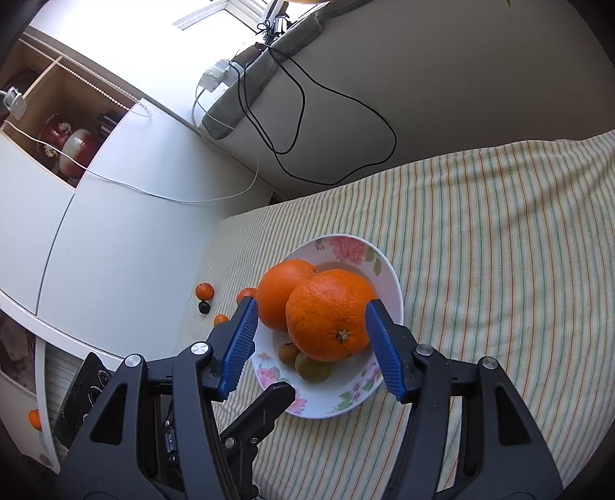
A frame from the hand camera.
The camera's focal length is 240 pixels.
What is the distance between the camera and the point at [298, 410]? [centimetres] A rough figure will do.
Its depth is about 16 cm.
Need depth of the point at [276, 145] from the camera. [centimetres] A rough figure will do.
It's 50 cm away.
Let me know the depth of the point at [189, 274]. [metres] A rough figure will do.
Depth: 0.52 m.
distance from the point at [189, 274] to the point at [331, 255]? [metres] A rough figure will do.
approx 0.43 m
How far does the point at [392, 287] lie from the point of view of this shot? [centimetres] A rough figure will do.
About 16 cm from the camera.
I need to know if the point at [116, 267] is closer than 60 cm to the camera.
Yes.
